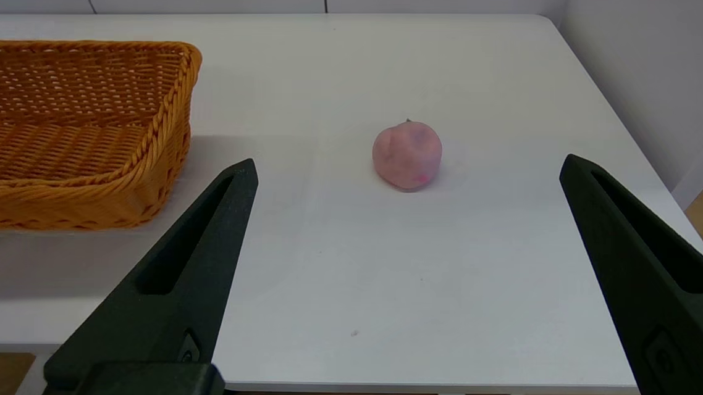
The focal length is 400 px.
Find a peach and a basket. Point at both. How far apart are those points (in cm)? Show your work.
Peach: at (406, 155), depth ≈ 36.5 cm
Basket: at (80, 128), depth ≈ 44.8 cm
Offset across the image ≈ 36.3 cm
Depth offset = 44.8 - 36.5 = 8.3 cm
Straight-line distance = √(offset across the image² + depth offset²) = √(36.3² + 8.3²) = 37.2 cm
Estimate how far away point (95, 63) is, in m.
0.407
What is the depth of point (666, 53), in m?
0.439
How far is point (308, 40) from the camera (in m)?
0.633
